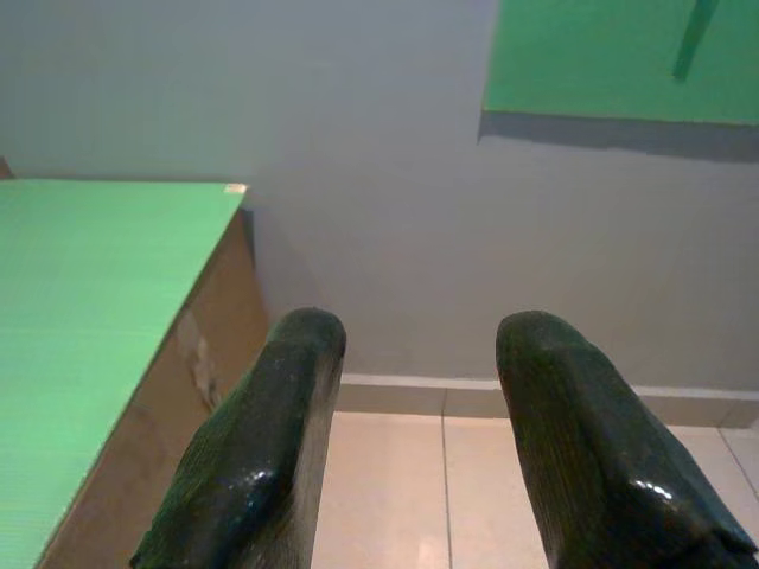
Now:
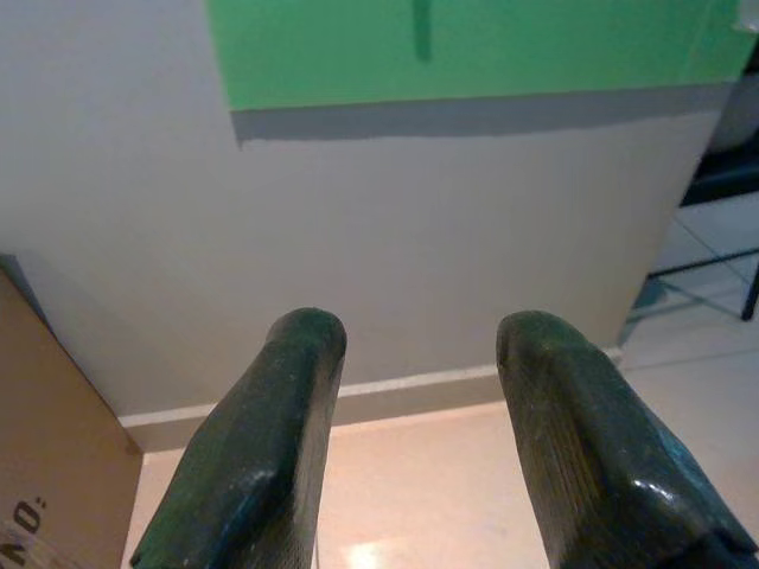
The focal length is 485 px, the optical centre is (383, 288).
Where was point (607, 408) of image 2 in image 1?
on the gripper
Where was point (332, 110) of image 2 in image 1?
[575, 120]
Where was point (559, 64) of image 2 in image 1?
out of view
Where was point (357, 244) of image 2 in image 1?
[549, 248]
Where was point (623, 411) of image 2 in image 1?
on the gripper
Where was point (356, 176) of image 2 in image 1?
[573, 183]
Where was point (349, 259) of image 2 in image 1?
[536, 261]
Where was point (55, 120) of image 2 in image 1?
[330, 99]
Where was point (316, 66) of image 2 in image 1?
[576, 78]
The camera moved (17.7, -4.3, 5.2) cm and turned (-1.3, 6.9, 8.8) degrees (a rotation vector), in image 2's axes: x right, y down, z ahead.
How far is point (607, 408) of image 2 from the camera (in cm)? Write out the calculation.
Match in image 1: it moves with the camera, so can't triangulate
Depth ≈ 6.3 cm
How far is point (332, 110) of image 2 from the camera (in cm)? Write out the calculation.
Match in image 1: (575, 120)
Lens distortion: small
With the camera's turn undone = (575, 120) rotated by (1.3, -6.9, -8.8) degrees = (484, 92)
Disparity in x = 484 - 332 = 152 px
Pixels from centre = 484 - 383 = 101 px
Depth = (focal length * move right - pixels from centre * move ahead) / disparity = (485 * 17.7 - 101 * 5.2) / 152 = (8584.5 - 525.2) / 152 = 8059.3 / 152 = 53.0 cm
